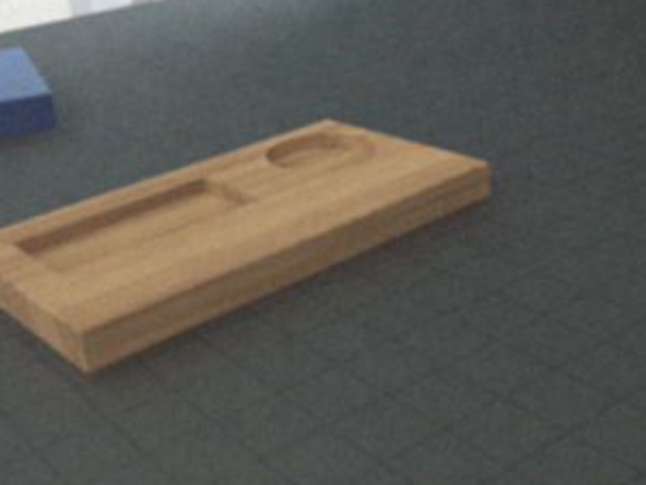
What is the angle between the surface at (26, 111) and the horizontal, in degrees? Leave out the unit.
90
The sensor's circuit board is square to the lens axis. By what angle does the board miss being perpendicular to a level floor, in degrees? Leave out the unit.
24
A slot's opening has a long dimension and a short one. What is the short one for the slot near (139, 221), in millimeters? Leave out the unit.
29
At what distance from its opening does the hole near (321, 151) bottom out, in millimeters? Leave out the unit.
5
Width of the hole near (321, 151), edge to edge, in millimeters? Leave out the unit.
36
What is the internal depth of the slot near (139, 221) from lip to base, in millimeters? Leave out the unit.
5
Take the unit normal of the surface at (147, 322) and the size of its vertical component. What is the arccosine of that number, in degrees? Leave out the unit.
90
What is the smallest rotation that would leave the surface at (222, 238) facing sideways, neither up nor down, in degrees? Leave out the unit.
90
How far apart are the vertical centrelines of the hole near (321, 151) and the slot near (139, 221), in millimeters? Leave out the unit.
70
